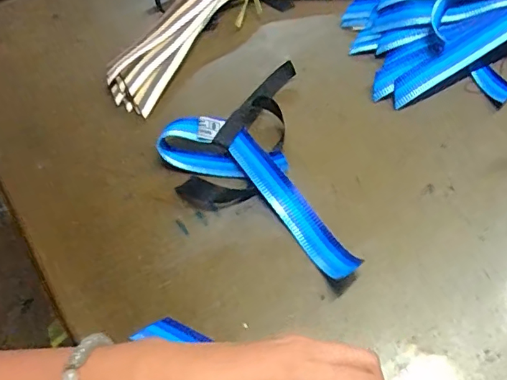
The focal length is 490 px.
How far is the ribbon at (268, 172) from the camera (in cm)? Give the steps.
Opposite edges: (268, 75), (341, 283)
True size ≈ 18.0 cm
Apparent size = √((341 − 268)² + (283 − 75)²) = 220 px
Distance from the camera = focal length × true size / apparent size = 490 × 18.0 / 220 = 40.1 cm
